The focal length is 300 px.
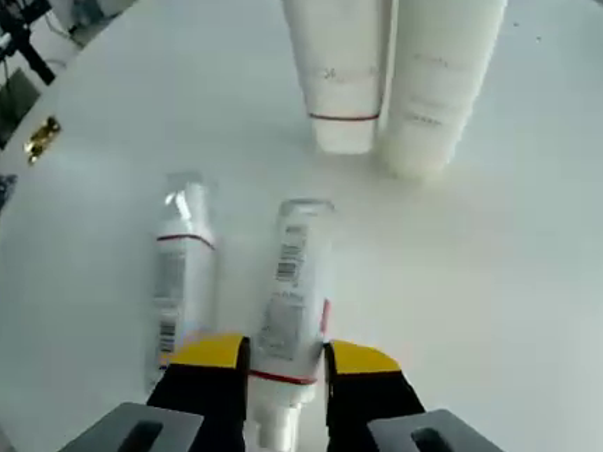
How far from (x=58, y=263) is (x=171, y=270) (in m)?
0.140

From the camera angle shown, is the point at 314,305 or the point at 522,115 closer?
the point at 314,305

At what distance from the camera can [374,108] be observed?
0.138m

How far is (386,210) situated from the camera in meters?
0.160

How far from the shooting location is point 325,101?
0.137m

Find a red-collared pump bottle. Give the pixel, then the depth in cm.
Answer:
[447, 30], 7.5 cm

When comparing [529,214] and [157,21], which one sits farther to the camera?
[157,21]

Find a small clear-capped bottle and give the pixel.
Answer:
(182, 281)

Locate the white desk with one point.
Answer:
(546, 276)

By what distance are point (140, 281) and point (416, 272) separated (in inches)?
6.26

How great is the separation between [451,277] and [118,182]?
0.236 meters

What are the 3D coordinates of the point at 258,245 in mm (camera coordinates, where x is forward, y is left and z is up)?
(162, 24, -11)

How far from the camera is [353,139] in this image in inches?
6.31

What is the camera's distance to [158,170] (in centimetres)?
19.6

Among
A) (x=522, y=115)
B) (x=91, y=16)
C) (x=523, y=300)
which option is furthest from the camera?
(x=91, y=16)

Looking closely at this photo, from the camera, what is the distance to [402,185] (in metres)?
0.165

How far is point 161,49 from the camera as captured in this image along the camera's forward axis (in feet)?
0.916

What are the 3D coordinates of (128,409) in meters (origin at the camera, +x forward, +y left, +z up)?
(0.055, 0.042, -0.047)

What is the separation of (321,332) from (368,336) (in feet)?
0.128

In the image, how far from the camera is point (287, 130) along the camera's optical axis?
193 mm
